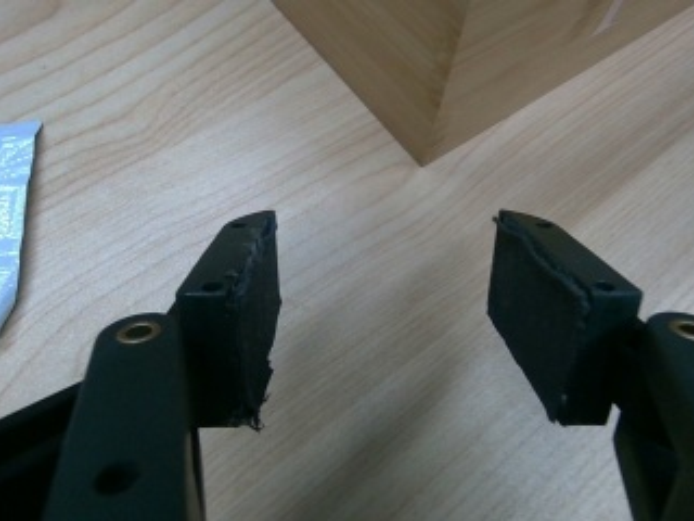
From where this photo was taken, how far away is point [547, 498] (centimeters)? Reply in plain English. The z-distance from the camera to point [547, 498] is 10.6 cm.
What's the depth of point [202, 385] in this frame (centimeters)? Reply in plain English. Point [202, 385] sits 7.7 cm from the camera.
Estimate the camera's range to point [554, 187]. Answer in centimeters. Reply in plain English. The estimated depth of point [554, 187] from the camera is 13.8 cm.
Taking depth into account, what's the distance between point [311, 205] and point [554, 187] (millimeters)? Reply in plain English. Point [554, 187] lies at a distance from point [311, 205] of about 72 mm.
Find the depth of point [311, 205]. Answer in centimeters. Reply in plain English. Measured from the camera, point [311, 205] is 13.2 cm away.
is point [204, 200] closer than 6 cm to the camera no
